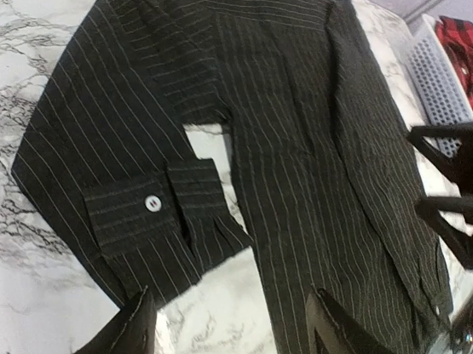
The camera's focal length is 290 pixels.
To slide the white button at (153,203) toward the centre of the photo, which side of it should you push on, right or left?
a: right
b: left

b

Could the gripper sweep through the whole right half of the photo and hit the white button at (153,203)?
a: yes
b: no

b

